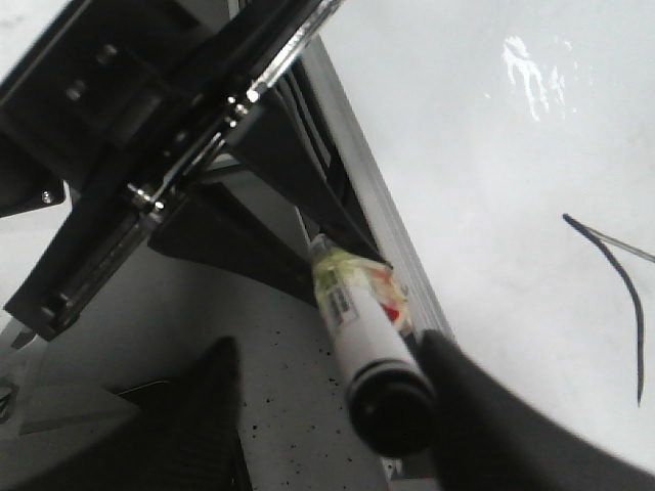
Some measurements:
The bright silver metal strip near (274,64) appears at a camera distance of 0.150 meters.
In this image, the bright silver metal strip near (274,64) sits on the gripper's left.
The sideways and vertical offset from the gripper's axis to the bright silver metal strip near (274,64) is 0.017 meters to the left and 0.066 meters up.
